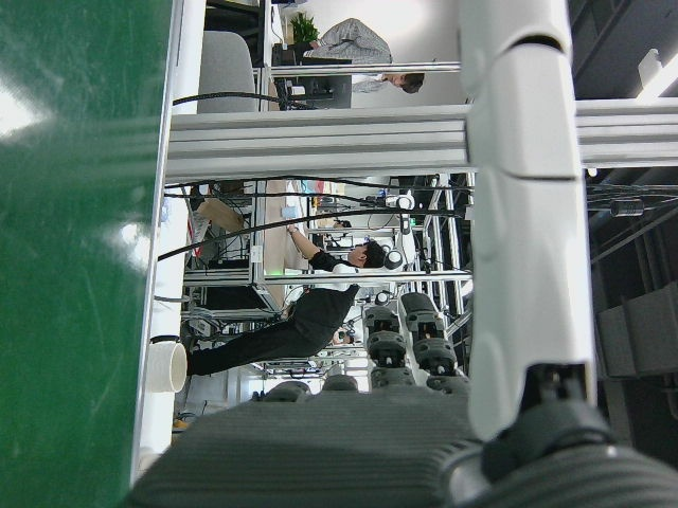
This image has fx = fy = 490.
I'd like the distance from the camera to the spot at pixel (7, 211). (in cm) Roughly 16.6 cm.
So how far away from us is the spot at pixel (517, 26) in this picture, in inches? Close to 2.9 in.
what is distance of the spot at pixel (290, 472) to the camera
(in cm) It's roughly 7.7 cm from the lens.
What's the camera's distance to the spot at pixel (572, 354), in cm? 6.3 cm.
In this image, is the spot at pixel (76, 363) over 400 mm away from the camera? no
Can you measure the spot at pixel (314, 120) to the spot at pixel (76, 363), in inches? Best guess: 13.0 in.
